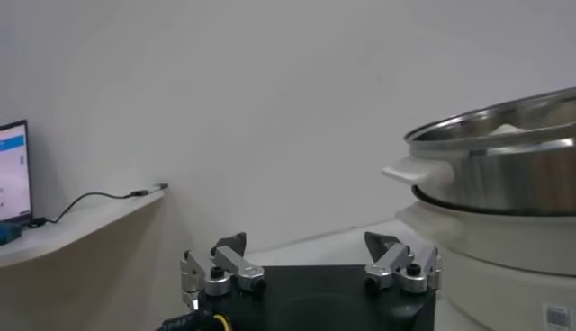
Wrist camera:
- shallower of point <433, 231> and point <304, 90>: Point <433, 231>
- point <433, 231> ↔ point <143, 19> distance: 70.8 cm
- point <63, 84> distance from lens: 68.3 cm
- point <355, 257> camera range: 55.8 cm
